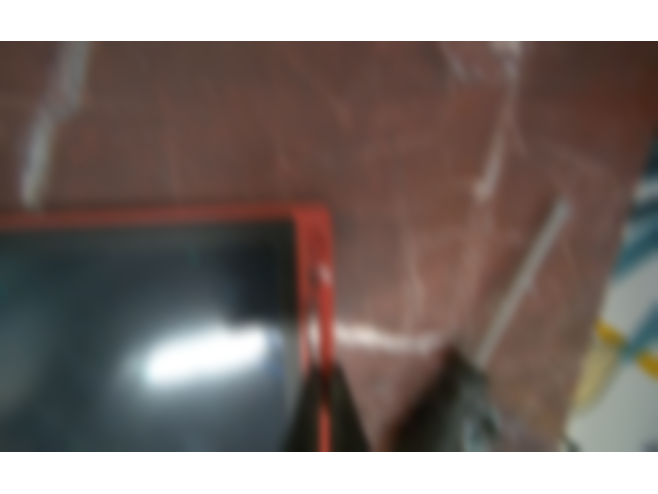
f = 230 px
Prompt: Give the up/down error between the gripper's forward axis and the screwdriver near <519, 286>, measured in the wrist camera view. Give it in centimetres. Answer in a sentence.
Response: Jog 1.1 cm up.

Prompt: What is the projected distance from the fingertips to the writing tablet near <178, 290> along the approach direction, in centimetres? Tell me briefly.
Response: Something like 1.4 cm.

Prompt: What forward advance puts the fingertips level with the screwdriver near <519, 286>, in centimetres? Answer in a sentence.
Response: I'd say 4.3 cm.

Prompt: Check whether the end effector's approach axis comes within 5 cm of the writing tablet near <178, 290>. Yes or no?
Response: no

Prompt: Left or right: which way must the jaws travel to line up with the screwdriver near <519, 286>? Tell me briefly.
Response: Right, judging by the image.

